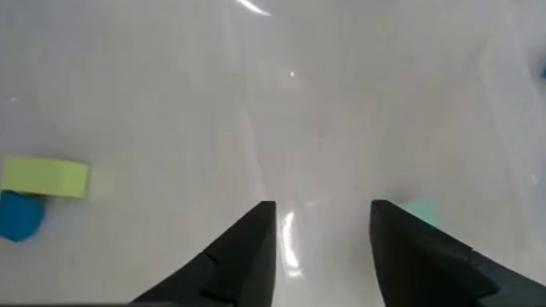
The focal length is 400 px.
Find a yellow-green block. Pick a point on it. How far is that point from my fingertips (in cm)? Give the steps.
Where the fingertips would meet: at (332, 224), depth ≈ 10.9 cm
Yellow-green block: at (52, 176), depth ≈ 33.4 cm
Forward = object depth - fingertip depth = 33.4 - 10.9 = 22.5 cm
Right of the fingertips ≈ -21.3 cm
Down from the fingertips ≈ -0.1 cm
Distance = √(forward² + right² + down²) = √(22.5² + (-21.3)² + (-0.1)²) = 31.0 cm
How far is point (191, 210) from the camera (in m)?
0.34
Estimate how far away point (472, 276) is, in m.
0.07
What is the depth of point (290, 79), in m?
0.35
